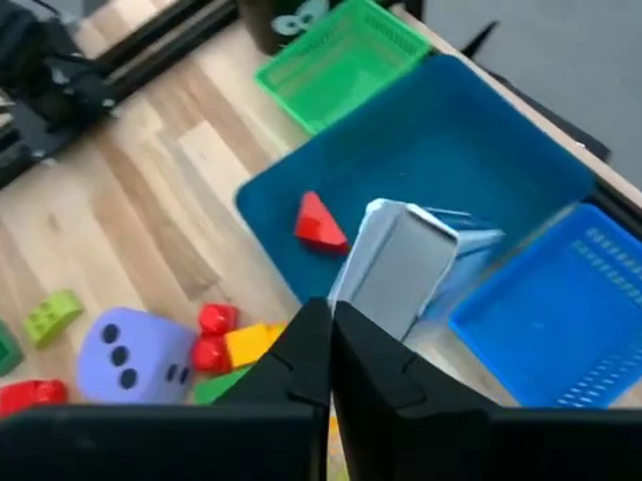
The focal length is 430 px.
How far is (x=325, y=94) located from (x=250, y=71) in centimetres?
10.8

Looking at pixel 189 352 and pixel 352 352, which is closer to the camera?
pixel 352 352

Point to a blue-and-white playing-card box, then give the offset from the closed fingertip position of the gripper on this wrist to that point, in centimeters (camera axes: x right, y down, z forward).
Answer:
(396, 267), offset (1.9, -1.1, 1.4)

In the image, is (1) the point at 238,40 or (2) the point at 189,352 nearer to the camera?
(2) the point at 189,352

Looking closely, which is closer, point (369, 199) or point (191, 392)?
point (191, 392)

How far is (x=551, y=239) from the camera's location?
14.56 inches

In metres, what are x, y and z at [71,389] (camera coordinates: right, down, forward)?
(-0.256, 0.153, 0.423)

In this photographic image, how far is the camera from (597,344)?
1.242 feet

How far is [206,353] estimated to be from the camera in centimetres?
38.2

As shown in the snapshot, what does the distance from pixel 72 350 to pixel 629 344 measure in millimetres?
516

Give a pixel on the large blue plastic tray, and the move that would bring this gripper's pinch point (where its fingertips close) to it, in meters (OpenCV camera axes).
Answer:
(488, 147), offset (0.167, -0.113, 0.343)

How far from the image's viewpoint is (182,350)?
37.5cm

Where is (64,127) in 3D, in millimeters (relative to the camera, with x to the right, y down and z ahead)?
(-321, -142, 519)

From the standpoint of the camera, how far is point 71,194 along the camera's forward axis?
508mm

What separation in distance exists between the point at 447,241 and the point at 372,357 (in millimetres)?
62

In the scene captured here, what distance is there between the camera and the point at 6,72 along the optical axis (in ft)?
1.375

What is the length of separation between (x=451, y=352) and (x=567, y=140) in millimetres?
236

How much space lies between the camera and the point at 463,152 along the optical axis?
1.501ft

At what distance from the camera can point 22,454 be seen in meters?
0.034
